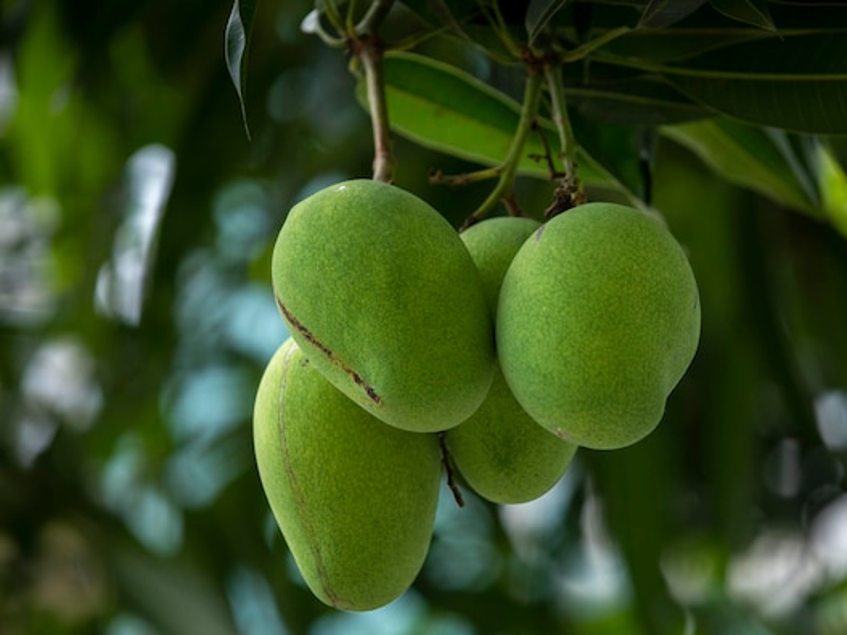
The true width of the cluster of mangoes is 16 cm.
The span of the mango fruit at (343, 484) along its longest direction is 10 cm.
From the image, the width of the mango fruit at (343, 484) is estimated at 6 cm.
